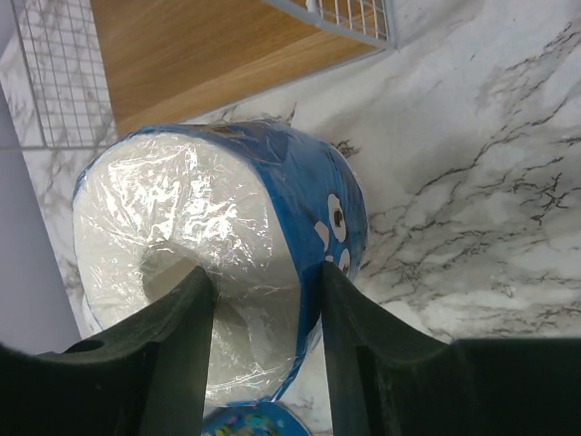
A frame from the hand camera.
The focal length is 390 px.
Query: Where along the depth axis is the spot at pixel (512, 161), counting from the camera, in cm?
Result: 19.9 centimetres
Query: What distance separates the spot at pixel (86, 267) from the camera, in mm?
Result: 161 millimetres
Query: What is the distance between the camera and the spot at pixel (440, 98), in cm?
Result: 21.5 centimetres
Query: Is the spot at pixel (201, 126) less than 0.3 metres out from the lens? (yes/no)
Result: yes
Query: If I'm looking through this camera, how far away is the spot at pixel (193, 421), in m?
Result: 0.105 metres
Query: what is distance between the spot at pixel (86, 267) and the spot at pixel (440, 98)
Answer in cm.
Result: 19.6 centimetres
